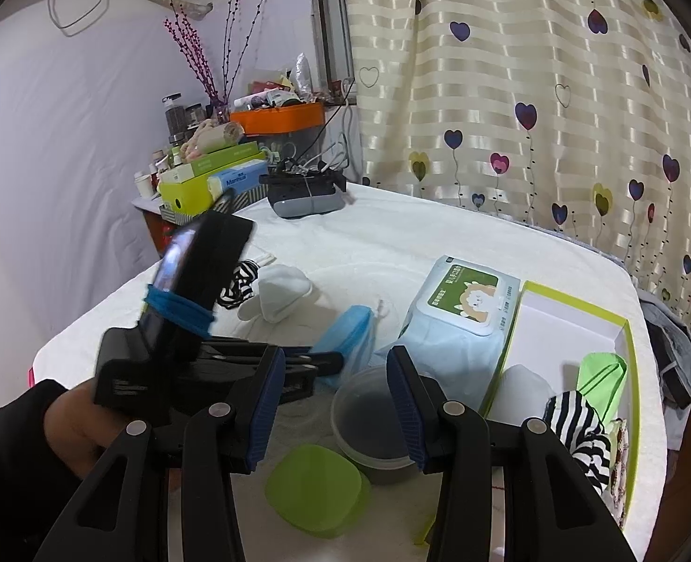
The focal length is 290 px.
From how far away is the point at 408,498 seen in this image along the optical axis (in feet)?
0.506

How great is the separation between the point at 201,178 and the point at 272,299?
0.461m

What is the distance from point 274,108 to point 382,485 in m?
0.853

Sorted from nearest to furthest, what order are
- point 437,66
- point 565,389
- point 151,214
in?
point 565,389 < point 437,66 < point 151,214

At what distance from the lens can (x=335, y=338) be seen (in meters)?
0.246

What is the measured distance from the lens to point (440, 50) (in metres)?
0.462

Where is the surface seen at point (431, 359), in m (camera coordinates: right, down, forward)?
(0.061, 0.055, 0.192)

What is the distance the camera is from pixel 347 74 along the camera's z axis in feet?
2.542

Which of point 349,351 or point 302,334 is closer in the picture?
point 349,351

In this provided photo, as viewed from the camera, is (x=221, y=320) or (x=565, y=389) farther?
(x=221, y=320)

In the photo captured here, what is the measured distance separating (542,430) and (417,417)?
39 mm

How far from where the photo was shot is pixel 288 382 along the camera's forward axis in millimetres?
146

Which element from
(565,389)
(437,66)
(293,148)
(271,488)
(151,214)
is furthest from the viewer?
(151,214)

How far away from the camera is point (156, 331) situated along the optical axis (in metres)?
0.111

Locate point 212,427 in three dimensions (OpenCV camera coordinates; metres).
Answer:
(-0.036, 0.040, 0.066)

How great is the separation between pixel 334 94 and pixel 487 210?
570 millimetres

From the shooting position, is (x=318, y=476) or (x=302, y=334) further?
(x=302, y=334)

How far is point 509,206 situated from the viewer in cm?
62.1

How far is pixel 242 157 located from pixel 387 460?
720mm

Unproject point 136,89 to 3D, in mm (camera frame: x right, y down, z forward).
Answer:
(-814, -764, 723)

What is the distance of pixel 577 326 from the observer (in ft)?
0.828

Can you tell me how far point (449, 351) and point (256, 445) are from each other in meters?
0.157

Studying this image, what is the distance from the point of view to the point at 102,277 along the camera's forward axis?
90.1cm
